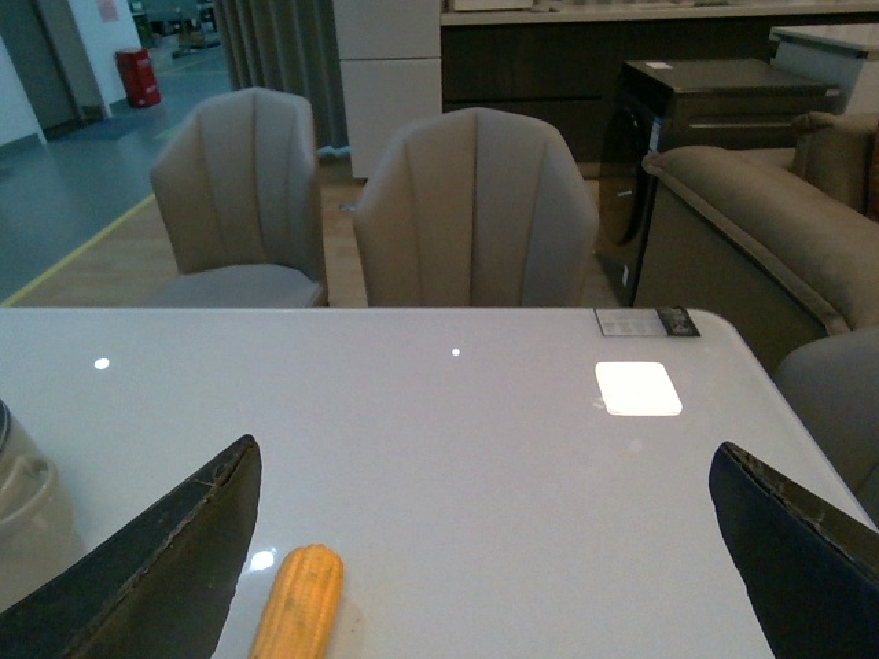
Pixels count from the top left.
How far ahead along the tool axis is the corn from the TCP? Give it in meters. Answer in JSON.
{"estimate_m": 0.141}
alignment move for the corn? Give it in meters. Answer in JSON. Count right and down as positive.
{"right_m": -0.106, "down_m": 0.283}
